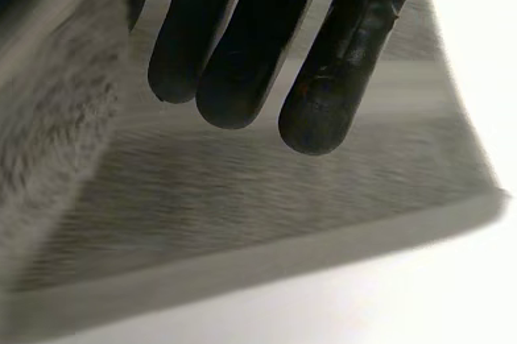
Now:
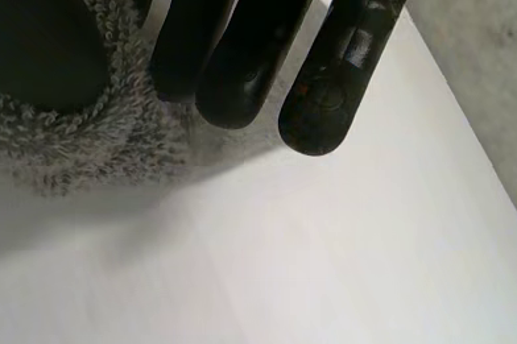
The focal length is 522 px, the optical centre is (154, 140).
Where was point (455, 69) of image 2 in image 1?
out of view
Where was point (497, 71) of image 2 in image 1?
out of view
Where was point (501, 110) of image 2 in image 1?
out of view
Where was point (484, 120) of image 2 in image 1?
out of view
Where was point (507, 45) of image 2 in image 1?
out of view
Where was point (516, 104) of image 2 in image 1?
out of view
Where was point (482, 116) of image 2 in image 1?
out of view
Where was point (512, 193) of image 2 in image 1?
out of view
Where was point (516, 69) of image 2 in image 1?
out of view
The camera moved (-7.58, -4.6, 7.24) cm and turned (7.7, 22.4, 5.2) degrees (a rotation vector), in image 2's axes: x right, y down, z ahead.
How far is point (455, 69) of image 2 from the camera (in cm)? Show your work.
Same point in image 1: out of view, so can't triangulate
Depth by eye ≈ 60.9 cm
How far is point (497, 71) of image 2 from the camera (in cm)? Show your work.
Same point in image 1: out of view, so can't triangulate
Depth by eye ≈ 58.3 cm
